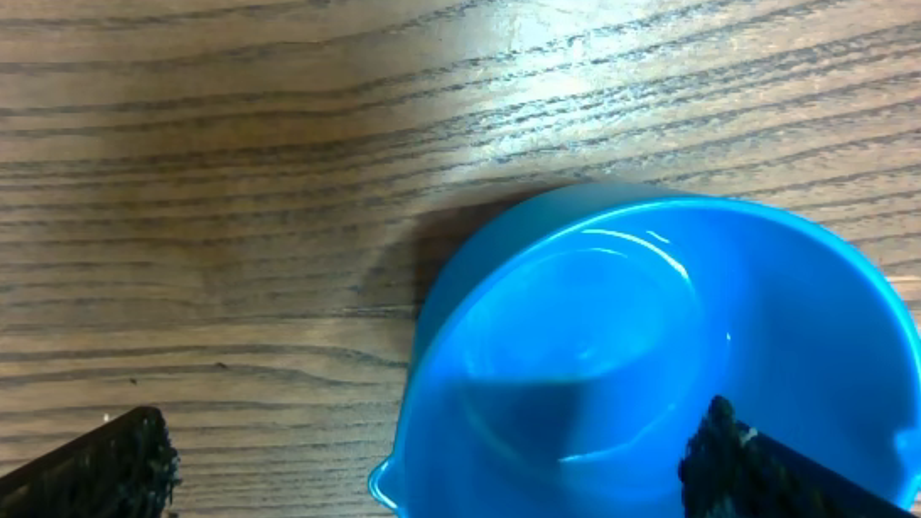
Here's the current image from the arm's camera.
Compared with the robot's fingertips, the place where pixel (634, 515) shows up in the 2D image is lower.
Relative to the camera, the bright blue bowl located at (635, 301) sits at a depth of 5.0 in.
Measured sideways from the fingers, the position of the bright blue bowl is 1.8 in to the right.
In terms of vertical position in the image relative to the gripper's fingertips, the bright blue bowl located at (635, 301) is further up.
